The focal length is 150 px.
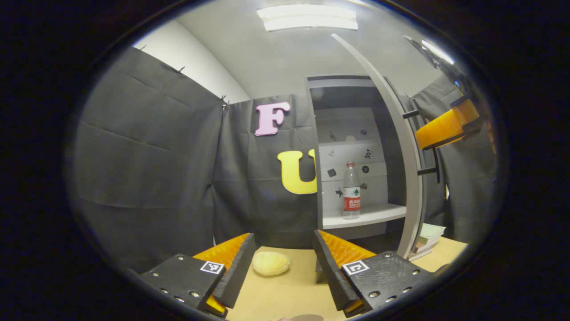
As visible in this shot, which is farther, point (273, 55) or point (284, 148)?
point (273, 55)

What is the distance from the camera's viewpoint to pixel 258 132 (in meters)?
1.099

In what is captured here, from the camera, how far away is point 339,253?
0.091 metres

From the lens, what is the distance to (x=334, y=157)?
0.713m

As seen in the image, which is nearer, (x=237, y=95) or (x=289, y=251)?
(x=289, y=251)

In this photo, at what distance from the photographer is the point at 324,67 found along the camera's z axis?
1.897m

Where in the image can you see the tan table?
(293, 290)

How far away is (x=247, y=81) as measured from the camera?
7.749 feet

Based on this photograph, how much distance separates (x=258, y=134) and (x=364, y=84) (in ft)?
2.771

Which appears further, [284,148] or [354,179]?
[284,148]

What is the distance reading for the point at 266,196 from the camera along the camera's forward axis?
3.059ft

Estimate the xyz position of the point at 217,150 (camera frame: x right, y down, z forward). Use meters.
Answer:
(-0.562, -0.104, 1.106)

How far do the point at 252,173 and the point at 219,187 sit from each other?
30.2 cm

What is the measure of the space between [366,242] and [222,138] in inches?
52.11

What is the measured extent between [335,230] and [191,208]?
2.940 feet

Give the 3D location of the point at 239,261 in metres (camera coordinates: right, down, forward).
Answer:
(-0.037, 0.094, 0.086)

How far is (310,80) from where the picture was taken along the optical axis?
0.550 metres

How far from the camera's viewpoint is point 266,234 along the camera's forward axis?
874mm
